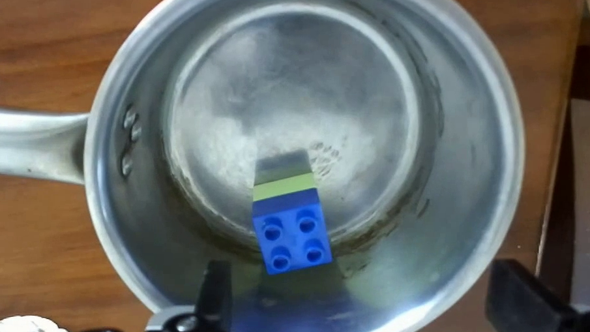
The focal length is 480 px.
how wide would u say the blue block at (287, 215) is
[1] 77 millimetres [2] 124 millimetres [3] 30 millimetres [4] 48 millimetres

3

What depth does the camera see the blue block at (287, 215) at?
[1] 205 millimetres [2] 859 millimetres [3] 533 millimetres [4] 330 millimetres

1

